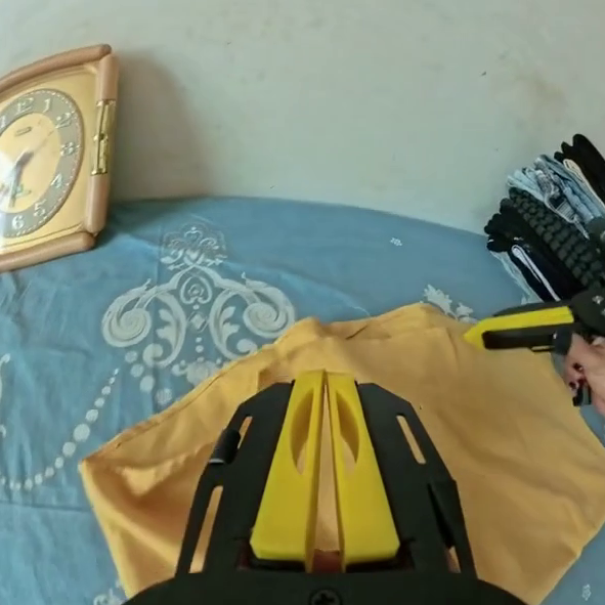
what depth is the surface at 240,342 at
No need to be exact. Reply in plain English. Answer: Its depth is about 431 mm.
what depth is the surface at 198,314 at
No need to be exact. Reply in plain English. Answer: Its depth is about 457 mm.
what depth is the surface at 430,138 at
No need to be exact. Reply in plain English. Answer: Its depth is about 767 mm.
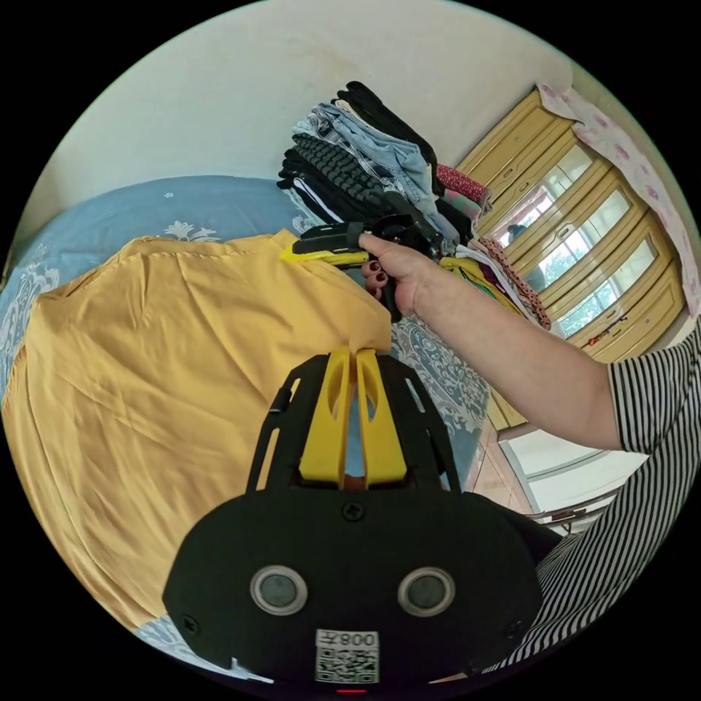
what depth is the surface at 374,186 at
No need to be exact. Reply in plain English. Answer: Its depth is about 470 mm.
what depth is the surface at 306,202 at
No need to be exact. Reply in plain English. Answer: Its depth is about 634 mm.
what depth is the surface at 342,187 at
No need to be exact. Reply in plain English. Answer: Its depth is about 497 mm.
